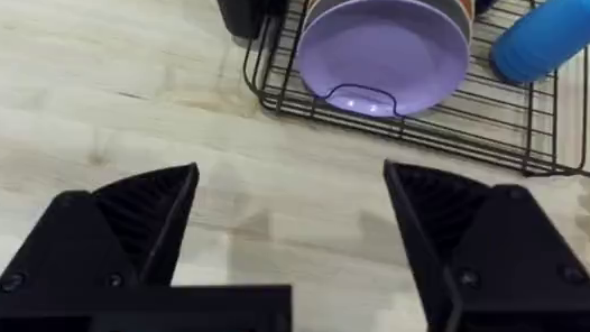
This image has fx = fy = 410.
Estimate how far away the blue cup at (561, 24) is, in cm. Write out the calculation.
Real span ≈ 6.4 cm
Opposite edges: (544, 1), (580, 49)
Span in the image = √((580 − 544)² + (49 − 1)²) = 60 px
Depth = focal length × real span ÷ span in the image = 410 × 6.4 ÷ 60 = 43.7 cm
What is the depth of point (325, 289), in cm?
44.6
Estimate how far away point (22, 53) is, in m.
0.498
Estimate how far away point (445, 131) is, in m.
0.516
